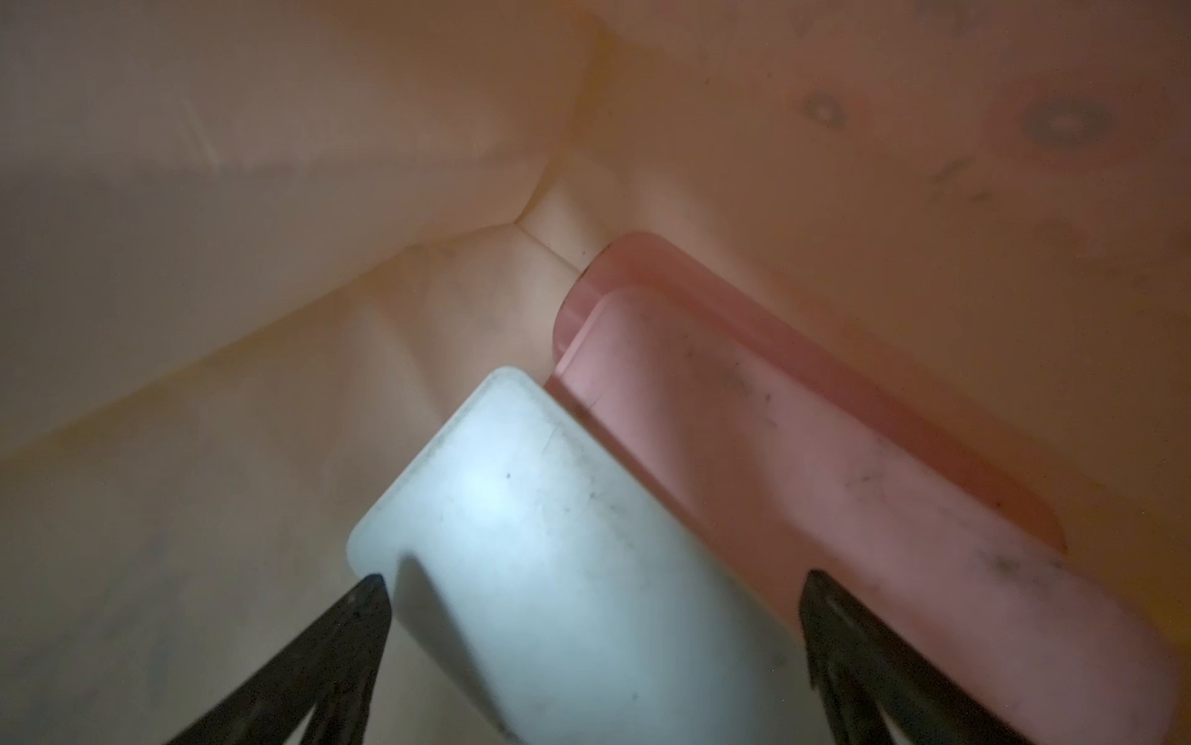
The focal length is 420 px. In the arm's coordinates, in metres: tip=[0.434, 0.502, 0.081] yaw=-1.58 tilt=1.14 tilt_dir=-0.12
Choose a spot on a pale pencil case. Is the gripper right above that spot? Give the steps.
Pale pencil case: at (567, 547)
Spot straight below the gripper: (578, 614)
Error right in the picture ~ -0.004 m
Error up in the picture ~ 0.013 m
Picture right, in the arm's axes = (cos(yaw), sin(yaw)) = (cos(-1.58), sin(-1.58)) = (-0.009, -1.000)
Picture up, in the arm's axes = (-sin(yaw), cos(yaw)) = (1.000, -0.009)
Move = error right * picture right + error up * picture up = -0.004 * (-0.009, -1.000) + 0.013 * (1.000, -0.009) = (0.013, 0.004) m
Target = tip + move = (0.434, 0.502) + (0.013, 0.004) = (0.447, 0.506) m
Length of the move = sqrt(0.013**2 + 0.004**2) = 0.014 m
Lined up (within 0.02 m)? 0.014 < 0.02, so yes
